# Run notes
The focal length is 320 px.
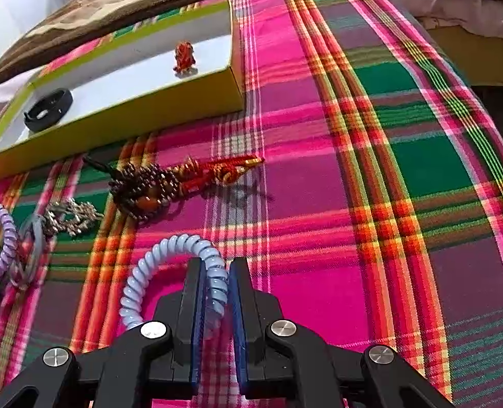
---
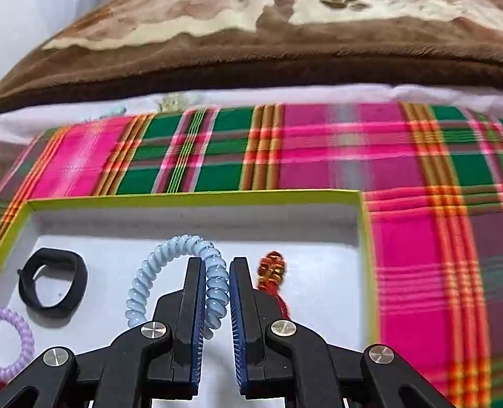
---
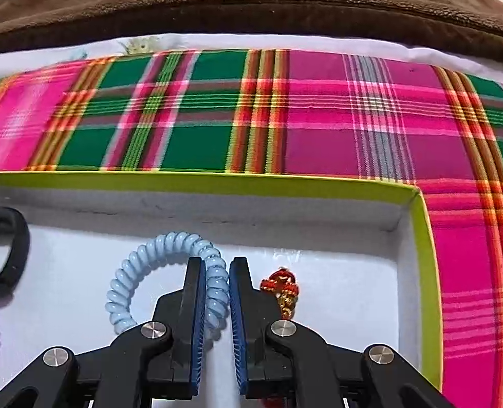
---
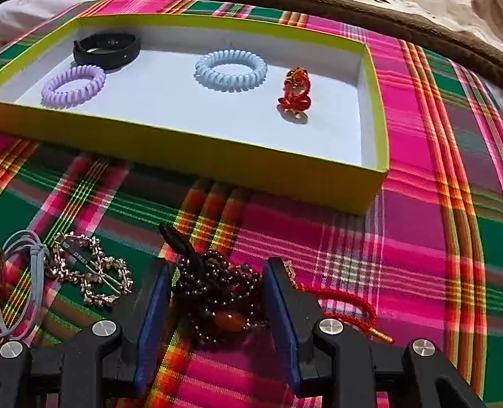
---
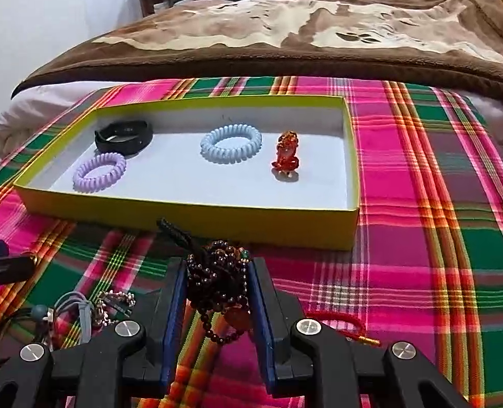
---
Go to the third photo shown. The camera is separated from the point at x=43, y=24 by 33.4 cm.
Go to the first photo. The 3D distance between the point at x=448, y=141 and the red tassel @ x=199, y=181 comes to 14.2 cm.
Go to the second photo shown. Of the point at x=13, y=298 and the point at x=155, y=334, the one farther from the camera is the point at x=13, y=298.
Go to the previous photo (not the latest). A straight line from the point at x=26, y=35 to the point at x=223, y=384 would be 43.3 cm long.
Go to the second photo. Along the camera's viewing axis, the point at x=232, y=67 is 40.2 cm out.
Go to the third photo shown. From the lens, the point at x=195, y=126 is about 18.0 cm away.
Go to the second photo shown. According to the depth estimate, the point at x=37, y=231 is 24.5 cm from the camera.
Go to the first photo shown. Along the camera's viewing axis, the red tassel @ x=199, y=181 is 17.1 cm out.
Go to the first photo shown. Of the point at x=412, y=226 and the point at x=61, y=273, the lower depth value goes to the point at x=412, y=226.
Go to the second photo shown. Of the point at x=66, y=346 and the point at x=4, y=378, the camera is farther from the point at x=66, y=346.
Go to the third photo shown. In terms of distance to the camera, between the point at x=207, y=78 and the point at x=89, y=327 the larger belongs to the point at x=207, y=78.
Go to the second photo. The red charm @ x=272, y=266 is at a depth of 18.4 cm.
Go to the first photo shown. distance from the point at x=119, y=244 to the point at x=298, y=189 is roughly 10.1 cm
